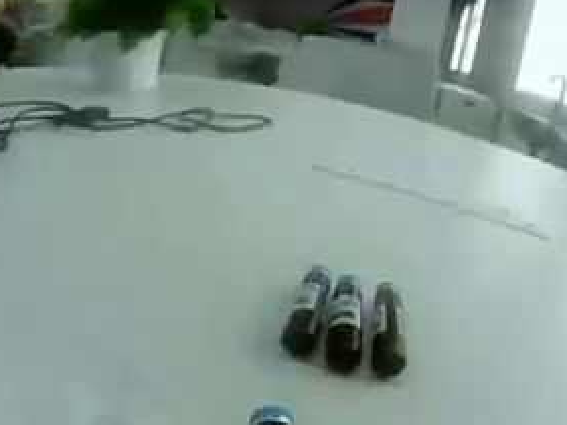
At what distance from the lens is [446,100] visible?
2755mm

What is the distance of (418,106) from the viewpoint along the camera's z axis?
155.0 cm

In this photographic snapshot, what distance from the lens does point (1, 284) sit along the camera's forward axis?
0.726 ft

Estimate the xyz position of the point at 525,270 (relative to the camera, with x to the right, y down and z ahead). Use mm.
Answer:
(220, 46, 342)

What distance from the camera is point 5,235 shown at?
27.3 cm

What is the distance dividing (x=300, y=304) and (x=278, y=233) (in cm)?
11.4

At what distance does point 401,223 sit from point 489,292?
0.369 ft

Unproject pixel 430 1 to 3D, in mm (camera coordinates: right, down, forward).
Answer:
(1769, -2675, 4604)

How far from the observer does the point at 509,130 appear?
2.294 m

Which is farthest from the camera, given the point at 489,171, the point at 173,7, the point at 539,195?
the point at 173,7

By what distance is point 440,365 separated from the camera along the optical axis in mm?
214

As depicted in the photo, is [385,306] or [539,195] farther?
[539,195]

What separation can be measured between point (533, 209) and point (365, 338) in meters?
0.431

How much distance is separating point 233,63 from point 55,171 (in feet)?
11.300

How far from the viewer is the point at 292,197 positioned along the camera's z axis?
402mm

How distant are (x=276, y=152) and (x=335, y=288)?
0.289m

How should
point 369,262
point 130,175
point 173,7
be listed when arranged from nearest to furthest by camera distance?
point 369,262 → point 130,175 → point 173,7

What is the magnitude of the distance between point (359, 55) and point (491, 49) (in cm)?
382.3

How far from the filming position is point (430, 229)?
385mm

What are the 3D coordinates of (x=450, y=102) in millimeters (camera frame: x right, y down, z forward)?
(1142, -795, 2743)

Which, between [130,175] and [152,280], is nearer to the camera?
[152,280]

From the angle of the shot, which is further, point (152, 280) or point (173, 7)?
point (173, 7)

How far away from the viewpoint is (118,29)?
72.8 cm
